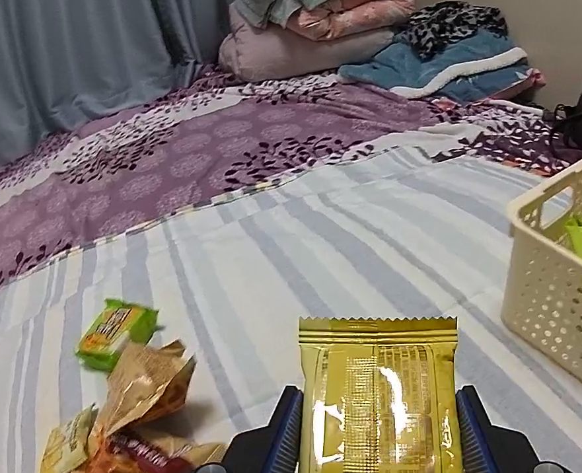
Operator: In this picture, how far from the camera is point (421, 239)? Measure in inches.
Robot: About 16.3 inches
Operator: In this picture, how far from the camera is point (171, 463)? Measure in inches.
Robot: About 8.5 inches
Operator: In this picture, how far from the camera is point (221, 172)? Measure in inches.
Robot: About 31.9 inches
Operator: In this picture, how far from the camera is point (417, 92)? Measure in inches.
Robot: About 42.5 inches
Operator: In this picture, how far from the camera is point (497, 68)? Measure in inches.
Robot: About 41.7 inches
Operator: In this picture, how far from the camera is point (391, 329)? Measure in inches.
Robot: About 4.5 inches
